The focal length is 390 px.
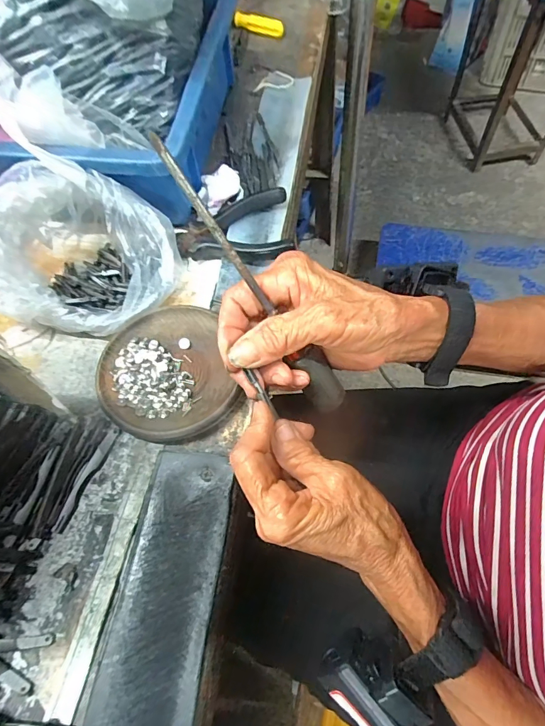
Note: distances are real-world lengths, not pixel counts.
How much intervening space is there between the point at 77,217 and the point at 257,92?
290 mm

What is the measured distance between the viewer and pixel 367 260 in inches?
49.50

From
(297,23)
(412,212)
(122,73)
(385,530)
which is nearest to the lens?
(385,530)

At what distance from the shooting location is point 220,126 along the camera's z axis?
0.489 m

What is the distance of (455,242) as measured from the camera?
1.066 meters

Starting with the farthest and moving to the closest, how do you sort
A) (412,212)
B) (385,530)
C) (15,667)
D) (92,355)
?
(412,212) > (92,355) > (15,667) > (385,530)

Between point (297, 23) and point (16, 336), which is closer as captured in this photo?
point (16, 336)

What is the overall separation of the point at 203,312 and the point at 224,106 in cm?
30.0

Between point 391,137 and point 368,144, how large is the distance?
102mm

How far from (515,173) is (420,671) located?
164.5cm

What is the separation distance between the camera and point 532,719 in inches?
6.43

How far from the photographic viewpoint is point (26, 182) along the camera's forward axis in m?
0.321

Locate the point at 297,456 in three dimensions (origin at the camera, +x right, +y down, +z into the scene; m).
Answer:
(0.015, 0.054, 0.213)

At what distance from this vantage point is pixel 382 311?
0.219 metres

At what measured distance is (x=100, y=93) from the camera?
38.8cm

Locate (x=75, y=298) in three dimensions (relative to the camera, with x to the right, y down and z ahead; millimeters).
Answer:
(-159, -48, 352)

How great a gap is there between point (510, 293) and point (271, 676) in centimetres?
105.4

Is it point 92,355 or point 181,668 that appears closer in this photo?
point 181,668

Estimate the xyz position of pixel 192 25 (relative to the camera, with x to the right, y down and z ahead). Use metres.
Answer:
(-0.067, -0.298, 0.412)

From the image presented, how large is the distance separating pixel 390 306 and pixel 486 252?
1.000 m

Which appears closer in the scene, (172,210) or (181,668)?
(181,668)

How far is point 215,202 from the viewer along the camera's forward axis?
0.408 meters

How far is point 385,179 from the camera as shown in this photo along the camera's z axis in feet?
4.645
